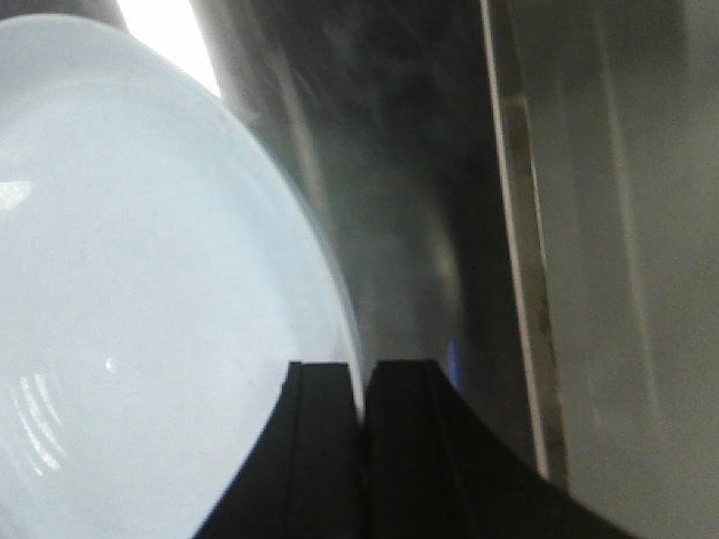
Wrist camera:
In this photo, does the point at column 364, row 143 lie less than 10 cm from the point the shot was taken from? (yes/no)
no
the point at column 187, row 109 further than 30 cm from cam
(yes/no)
no
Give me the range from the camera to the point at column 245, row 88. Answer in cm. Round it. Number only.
21
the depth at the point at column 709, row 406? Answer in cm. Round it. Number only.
88
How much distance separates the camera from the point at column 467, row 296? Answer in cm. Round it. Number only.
18
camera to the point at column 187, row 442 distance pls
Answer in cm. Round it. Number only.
18
